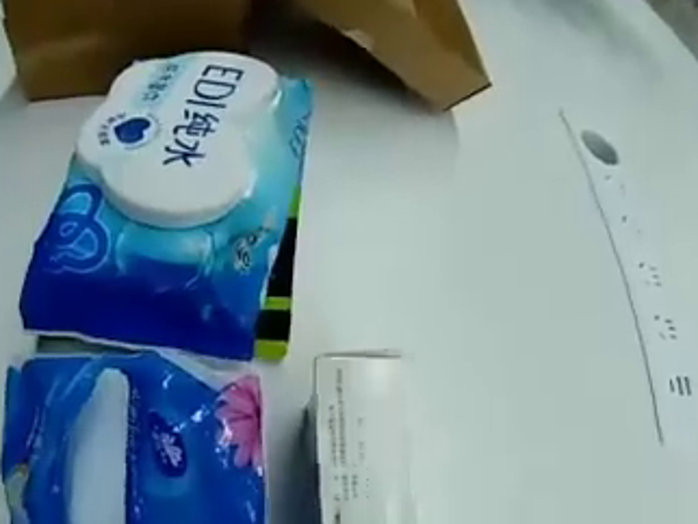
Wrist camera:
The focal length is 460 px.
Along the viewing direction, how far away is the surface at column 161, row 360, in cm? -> 13 centimeters
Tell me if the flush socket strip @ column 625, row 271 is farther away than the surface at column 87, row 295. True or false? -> true
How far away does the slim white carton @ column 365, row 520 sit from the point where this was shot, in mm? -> 106 millimeters
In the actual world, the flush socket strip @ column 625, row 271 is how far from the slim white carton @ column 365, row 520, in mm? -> 271 millimeters
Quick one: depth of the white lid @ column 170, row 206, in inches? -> 6 inches
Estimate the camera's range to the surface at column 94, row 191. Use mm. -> 146 millimeters
